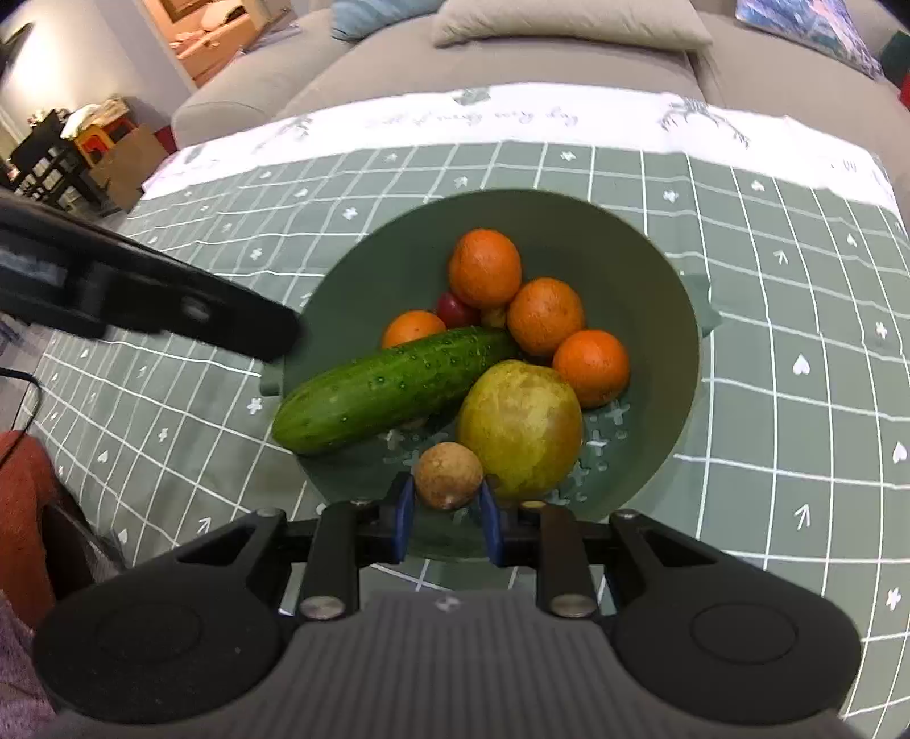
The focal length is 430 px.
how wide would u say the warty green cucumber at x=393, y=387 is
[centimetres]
~3.5 centimetres
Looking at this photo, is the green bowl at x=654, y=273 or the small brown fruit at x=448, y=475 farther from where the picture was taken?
the green bowl
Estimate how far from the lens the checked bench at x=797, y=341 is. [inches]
~8.5 inches
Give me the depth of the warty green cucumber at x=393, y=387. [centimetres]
~18.5 centimetres
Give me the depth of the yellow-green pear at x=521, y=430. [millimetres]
~183 millimetres
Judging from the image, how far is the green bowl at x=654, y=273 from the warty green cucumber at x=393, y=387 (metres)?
~0.136 metres
